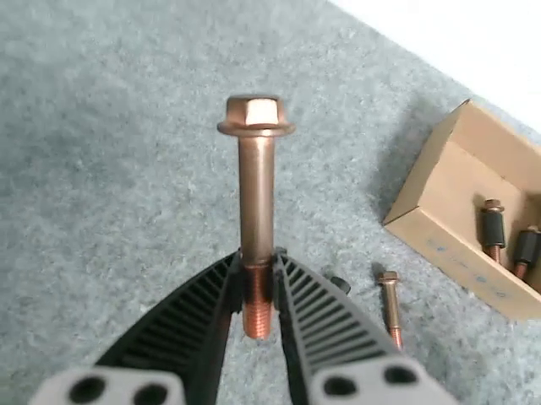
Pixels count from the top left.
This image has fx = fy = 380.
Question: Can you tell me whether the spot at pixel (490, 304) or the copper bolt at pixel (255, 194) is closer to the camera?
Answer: the copper bolt at pixel (255, 194)

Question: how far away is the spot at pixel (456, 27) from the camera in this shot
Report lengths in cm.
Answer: 41.6 centimetres

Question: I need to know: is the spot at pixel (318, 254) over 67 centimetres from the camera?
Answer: no

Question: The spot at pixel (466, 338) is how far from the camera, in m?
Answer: 0.331 metres

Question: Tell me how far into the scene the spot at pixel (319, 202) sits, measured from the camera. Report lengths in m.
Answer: 0.347 metres

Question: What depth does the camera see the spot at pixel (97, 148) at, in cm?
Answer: 31.5 centimetres

